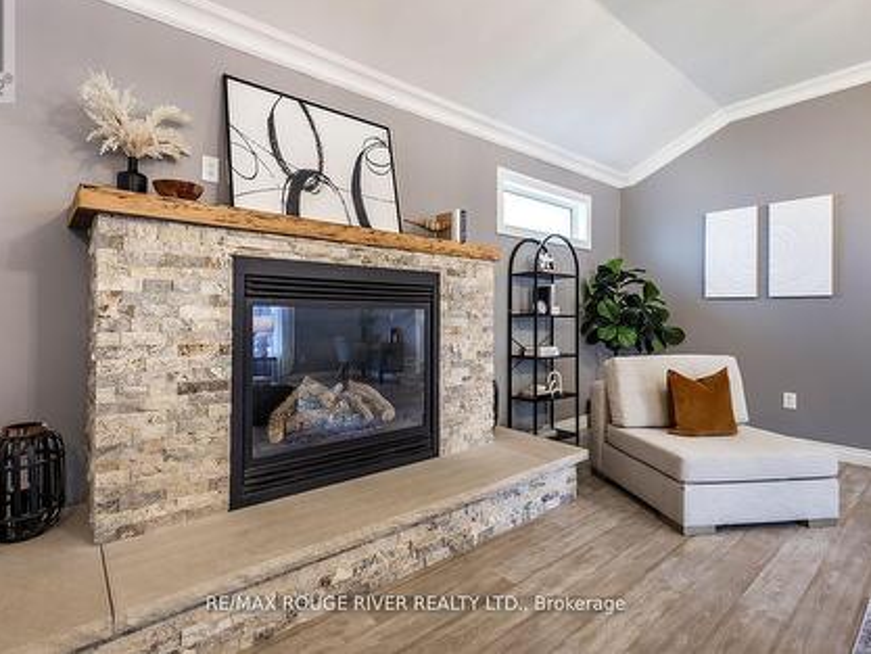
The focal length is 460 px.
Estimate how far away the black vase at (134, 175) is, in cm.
192.6
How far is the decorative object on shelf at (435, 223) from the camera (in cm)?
298.4
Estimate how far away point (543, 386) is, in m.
3.804
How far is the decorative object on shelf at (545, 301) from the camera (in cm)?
387.2
